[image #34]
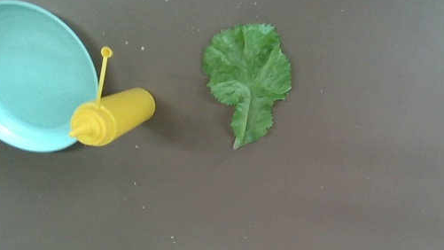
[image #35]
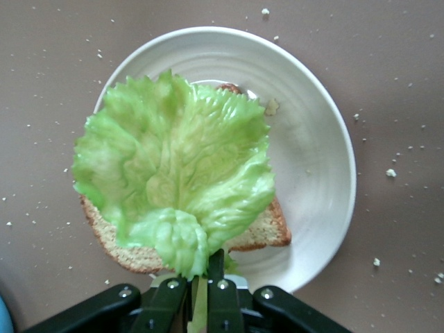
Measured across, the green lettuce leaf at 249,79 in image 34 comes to 11.0 centimeters.
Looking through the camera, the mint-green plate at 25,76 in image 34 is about 48.0 centimeters away.
